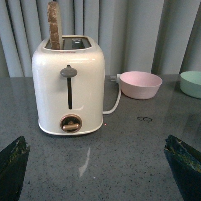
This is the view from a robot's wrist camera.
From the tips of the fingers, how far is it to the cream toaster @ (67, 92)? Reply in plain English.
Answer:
It measures 170 millimeters.
